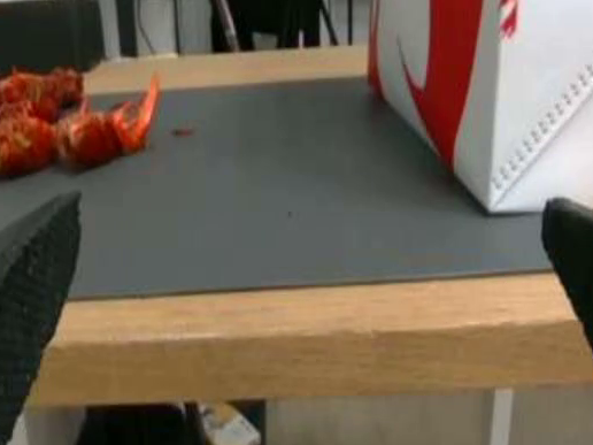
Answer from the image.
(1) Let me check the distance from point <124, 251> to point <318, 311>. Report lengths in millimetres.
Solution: approximately 106 mm
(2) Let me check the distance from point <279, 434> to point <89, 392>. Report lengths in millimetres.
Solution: approximately 1238 mm
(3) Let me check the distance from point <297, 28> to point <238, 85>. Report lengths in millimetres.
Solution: approximately 1697 mm
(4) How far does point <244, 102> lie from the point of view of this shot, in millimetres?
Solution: approximately 531 mm
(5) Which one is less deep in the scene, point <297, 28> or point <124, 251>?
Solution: point <124, 251>
